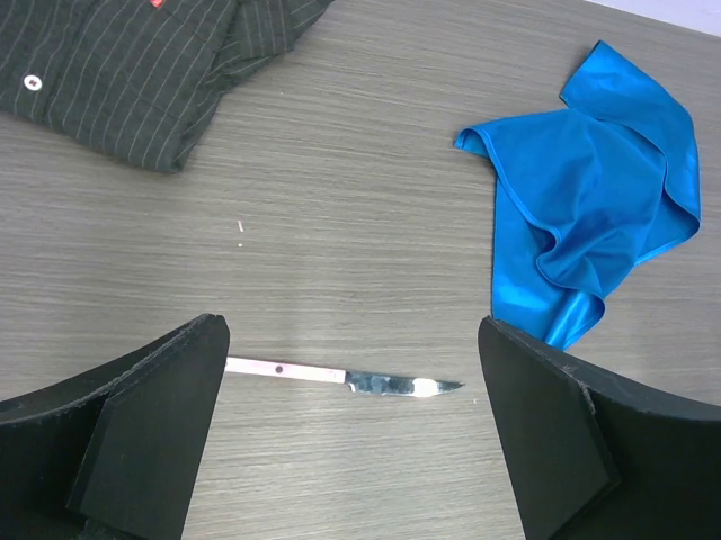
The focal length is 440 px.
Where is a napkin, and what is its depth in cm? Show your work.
Location: (586, 214)
Endpoints: (503, 118), (637, 266)
Span in pixels = √((637 − 503)² + (266 − 118)²) = 200 px
Physical span ≈ 21.8 cm
Distance = focal length × physical span / span in pixels = 440 × 21.8 / 200 = 48.0 cm
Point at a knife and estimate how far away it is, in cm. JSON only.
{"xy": [344, 377], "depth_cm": 39.4}
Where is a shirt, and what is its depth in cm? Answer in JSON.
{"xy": [124, 68], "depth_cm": 35.2}
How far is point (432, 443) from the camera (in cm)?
40.5
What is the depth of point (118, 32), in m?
0.352
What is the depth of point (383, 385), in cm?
40.3
